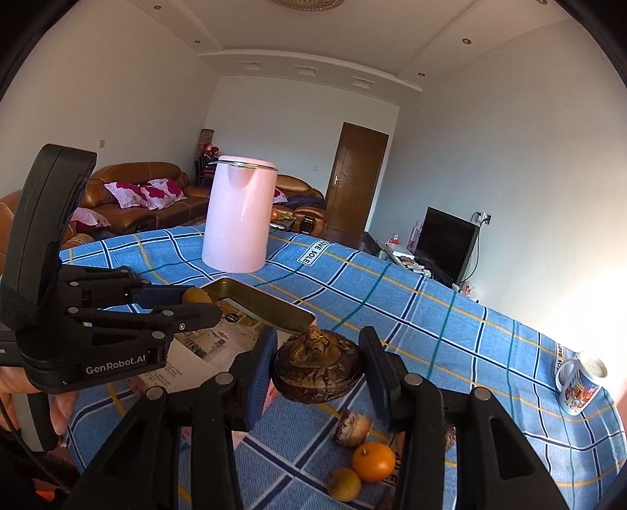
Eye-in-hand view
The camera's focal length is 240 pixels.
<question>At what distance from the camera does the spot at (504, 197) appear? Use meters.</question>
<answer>That's 1.226 m.</answer>
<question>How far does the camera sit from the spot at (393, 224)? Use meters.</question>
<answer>Maybe 3.354 m.</answer>
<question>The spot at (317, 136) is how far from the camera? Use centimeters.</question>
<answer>Roughly 386.2 cm.</answer>
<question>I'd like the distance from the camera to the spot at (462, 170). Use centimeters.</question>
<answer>I'd say 176.7 cm.</answer>
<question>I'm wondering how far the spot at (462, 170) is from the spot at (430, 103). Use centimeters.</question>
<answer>~150.5 cm</answer>
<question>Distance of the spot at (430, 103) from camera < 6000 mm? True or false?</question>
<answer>True.</answer>
